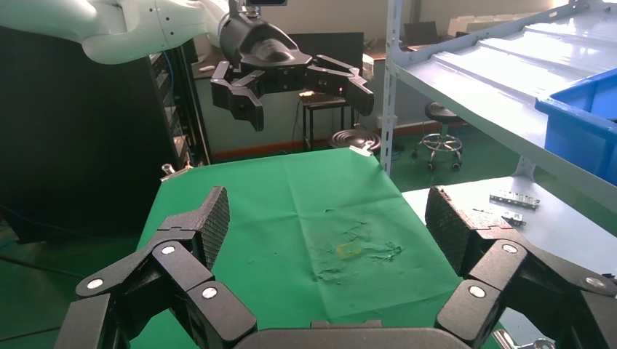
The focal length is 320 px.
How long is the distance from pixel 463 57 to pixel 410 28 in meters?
2.343

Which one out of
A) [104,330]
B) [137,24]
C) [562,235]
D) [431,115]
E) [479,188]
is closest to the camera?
[104,330]

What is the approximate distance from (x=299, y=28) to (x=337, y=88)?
257.8 centimetres

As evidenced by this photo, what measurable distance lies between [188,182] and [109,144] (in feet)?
3.415

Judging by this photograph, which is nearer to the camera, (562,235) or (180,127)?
(562,235)

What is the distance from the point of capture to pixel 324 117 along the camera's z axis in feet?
9.180

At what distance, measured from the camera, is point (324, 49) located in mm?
2559

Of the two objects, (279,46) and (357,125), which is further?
(357,125)

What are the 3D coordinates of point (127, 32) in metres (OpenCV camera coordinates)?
(-0.293, -0.234, 0.503)

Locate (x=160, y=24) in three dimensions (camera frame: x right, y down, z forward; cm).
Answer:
(-23.5, -24.1, 49.3)

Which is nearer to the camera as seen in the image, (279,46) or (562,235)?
(279,46)

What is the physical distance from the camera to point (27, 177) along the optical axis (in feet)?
5.323

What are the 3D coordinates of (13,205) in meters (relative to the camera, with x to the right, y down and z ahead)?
(-1.589, 0.146, 1.681)

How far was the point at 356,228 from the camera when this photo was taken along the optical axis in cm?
70.7

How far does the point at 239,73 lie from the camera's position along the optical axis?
33.7 cm

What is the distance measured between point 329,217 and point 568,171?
48.0cm

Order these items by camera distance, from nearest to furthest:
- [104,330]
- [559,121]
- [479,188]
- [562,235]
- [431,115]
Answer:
1. [104,330]
2. [559,121]
3. [562,235]
4. [479,188]
5. [431,115]

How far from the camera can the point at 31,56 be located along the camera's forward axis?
53.95 inches

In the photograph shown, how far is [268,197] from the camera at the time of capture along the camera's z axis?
32.01 inches

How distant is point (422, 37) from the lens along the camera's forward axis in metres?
2.812

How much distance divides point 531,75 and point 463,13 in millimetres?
2780

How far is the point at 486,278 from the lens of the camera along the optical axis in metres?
0.085

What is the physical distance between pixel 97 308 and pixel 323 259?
22.74 inches
